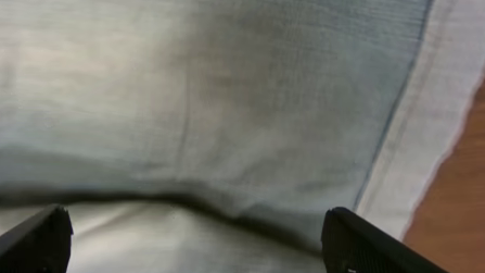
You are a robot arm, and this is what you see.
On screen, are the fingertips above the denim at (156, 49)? No.
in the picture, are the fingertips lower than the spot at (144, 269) No.
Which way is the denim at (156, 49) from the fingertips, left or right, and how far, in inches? Just about 0.9 inches to the left.
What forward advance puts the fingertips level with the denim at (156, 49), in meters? The denim at (156, 49): 0.132 meters.
